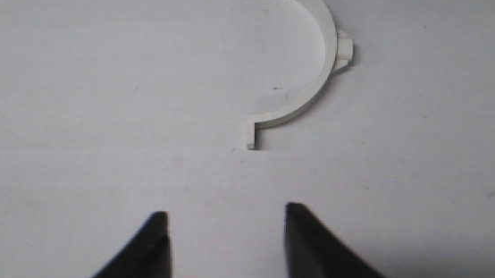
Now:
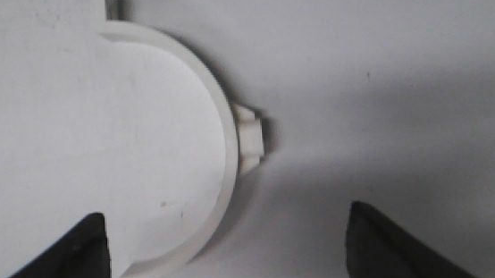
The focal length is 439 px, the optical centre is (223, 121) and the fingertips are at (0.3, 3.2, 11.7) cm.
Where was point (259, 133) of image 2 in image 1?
[351, 45]
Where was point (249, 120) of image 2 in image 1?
[345, 37]
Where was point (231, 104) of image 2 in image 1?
[334, 27]
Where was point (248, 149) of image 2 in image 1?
[343, 53]
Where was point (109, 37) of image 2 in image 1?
out of view
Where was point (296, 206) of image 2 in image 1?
[367, 101]
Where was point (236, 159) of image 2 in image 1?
[333, 58]
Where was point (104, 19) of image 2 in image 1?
out of view
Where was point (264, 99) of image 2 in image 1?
[352, 32]
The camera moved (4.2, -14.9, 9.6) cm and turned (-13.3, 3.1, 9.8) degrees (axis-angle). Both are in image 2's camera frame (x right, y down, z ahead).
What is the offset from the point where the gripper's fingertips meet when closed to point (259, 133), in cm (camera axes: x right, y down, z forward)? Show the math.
Match in image 1: (351, 45)
Lens distortion: small
Without the rotation = (351, 45) rotated by (13.3, -3.1, -9.8) degrees = (310, -85)
Shift in y = -85 - 133 = -218 px
Pixels from centre = -85 - 121 = -206 px
Depth = (focal length × move down - pixels from centre × move ahead) / shift = (439 × (-14.9) - (-206) × 9.6) / (-218) = (-6541.1 - (-1977.6)) / (-218) = -4563.5 / (-218) = 20.9 cm
Right of the camera = (x - centre x) × depth / focal length = (259 - 223) × 20.9 / 439 = 1.7 cm
Down from the camera = (y - centre y) × depth / focal length = (133 - 121) × 20.9 / 439 = 0.6 cm
Offset = (right, down, depth) - fingertips = (1.7, 0.6, 20.9) - (0.3, 3.2, 11.7) = (1.4, -2.6, 9.2) cm
Would the fingertips close on that exact spot? no
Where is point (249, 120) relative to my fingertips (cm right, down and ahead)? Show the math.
Match in image 1: (345, 37)
Lens distortion: small
Without the rotation = (345, 37) rotated by (13.3, -3.1, -9.8) degrees = (302, -93)
Shift in y = -93 - 120 = -213 px
Pixels from centre = -93 - 121 = -214 px
Depth = (focal length × move down - pixels from centre × move ahead) / shift = (439 × (-14.9) - (-214) × 9.6) / (-213) = (-6541.1 - (-2054.4)) / (-213) = -4486.7 / (-213) = 21.1 cm
Right of the camera = (x - centre x) × depth / focal length = (249 - 223) × 21.1 / 439 = 1.2 cm
Down from the camera = (y - centre y) × depth / focal length = (120 - 121) × 21.1 / 439 = 0.0 cm
Offset = (right, down, depth) - fingertips = (1.2, 0.0, 21.1) - (0.3, 3.2, 11.7) = (0.9, -3.2, 9.4) cm
Would the fingertips close on that exact spot? no
